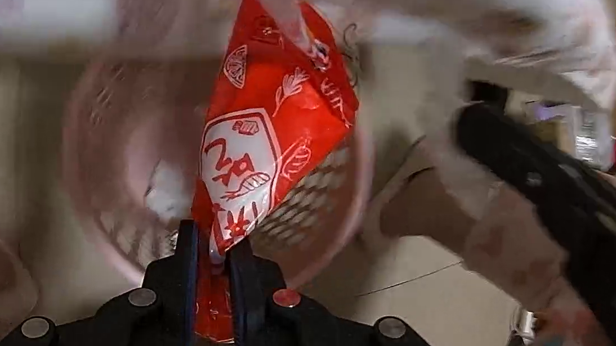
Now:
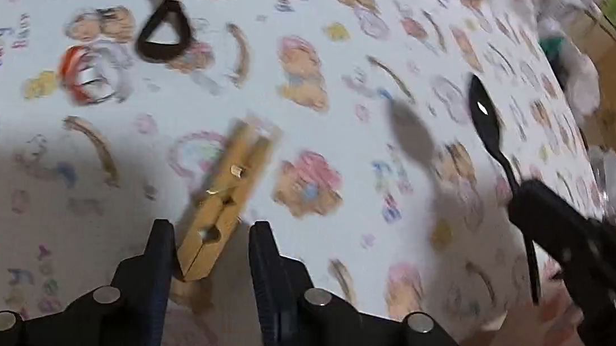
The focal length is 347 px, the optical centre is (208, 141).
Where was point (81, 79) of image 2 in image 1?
out of view
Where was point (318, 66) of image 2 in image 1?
out of view
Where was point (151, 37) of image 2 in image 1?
out of view
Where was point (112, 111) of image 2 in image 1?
out of view
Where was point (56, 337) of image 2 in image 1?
on the gripper
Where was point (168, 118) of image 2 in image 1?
out of view
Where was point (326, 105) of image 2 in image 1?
out of view
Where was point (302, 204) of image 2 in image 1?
out of view
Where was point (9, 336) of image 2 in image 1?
on the gripper
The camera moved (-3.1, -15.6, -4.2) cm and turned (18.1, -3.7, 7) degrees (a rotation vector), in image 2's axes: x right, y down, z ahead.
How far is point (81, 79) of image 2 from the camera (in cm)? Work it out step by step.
Same point in image 1: out of view, so can't triangulate
Depth by eye ≈ 15.5 cm
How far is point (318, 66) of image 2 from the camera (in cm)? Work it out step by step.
Same point in image 1: out of view, so can't triangulate
Depth by eye ≈ 17.7 cm
